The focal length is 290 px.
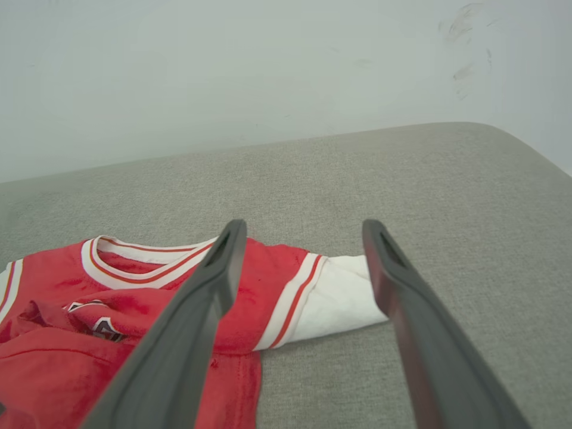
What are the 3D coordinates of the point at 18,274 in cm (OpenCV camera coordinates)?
(-26.1, 5.9, 28.6)

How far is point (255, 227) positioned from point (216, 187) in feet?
0.331

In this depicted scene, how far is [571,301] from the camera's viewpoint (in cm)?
20.0

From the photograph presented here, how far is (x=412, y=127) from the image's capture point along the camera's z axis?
0.462m

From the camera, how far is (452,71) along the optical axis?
0.563 m

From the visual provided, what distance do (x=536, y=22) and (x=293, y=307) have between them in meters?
0.707

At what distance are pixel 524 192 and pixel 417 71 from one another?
1.242 ft

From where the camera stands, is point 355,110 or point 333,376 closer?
point 333,376

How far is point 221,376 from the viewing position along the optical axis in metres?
0.183

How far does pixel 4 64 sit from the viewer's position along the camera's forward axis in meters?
0.574

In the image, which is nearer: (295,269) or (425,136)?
(295,269)

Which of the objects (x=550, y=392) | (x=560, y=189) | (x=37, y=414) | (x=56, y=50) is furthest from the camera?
(x=56, y=50)

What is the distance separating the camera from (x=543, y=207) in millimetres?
275

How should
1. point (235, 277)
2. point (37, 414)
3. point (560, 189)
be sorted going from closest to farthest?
point (235, 277) → point (37, 414) → point (560, 189)

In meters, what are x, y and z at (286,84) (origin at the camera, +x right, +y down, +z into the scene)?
(0.002, -0.264, 0.589)

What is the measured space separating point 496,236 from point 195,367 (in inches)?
11.13

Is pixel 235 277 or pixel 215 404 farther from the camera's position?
pixel 215 404

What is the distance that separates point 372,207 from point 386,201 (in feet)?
0.062

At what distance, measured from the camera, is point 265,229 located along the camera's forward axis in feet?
0.974

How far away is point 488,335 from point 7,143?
3.161 feet

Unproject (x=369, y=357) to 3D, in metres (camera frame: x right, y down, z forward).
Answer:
(0.057, 0.098, 0.197)

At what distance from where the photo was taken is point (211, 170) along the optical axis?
0.421 m

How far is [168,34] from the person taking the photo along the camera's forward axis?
21.24 inches
